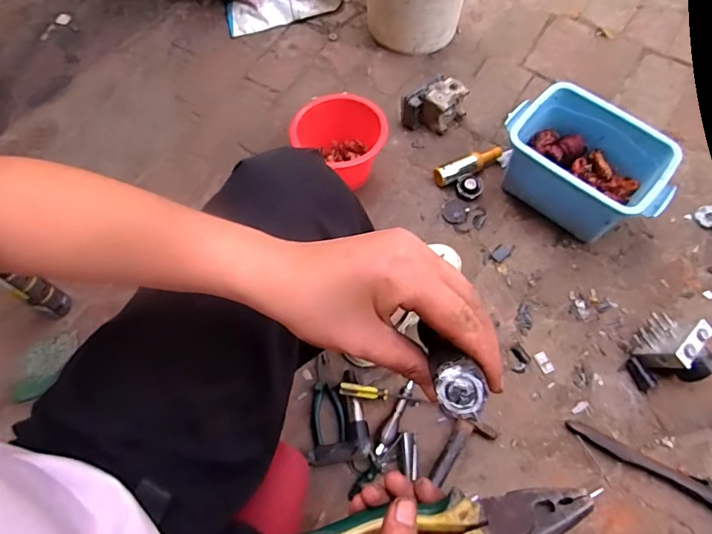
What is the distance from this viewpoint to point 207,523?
44.8 cm

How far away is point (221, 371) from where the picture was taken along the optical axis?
450mm

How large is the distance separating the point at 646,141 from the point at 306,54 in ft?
2.542

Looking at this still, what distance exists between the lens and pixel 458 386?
0.744 feet

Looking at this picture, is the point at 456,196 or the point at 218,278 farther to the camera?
the point at 456,196

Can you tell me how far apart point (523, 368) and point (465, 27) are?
83.8cm

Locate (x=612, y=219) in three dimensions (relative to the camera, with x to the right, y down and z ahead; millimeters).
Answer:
(435, -80, 803)

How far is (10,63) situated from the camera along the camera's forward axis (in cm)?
119.7

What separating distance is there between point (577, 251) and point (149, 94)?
100.6 cm

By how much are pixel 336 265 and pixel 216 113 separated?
3.248ft

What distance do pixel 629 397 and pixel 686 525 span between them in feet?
0.616

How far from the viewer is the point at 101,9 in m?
1.247

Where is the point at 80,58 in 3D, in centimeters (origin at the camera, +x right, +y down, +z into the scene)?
(-69.9, -53.0, 120.1)

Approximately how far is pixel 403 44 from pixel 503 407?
32.63 inches

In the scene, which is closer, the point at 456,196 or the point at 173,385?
the point at 173,385

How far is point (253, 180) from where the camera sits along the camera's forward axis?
43.1 cm

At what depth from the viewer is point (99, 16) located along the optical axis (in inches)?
48.99

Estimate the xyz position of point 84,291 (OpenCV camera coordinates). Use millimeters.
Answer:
(-517, 46, 902)

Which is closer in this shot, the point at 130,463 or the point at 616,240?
the point at 130,463

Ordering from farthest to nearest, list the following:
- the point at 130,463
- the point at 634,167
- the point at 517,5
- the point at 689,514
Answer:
the point at 517,5, the point at 634,167, the point at 689,514, the point at 130,463

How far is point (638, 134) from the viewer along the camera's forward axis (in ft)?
2.722

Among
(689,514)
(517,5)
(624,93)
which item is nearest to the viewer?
(689,514)

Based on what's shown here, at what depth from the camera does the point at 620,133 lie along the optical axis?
2.787 feet
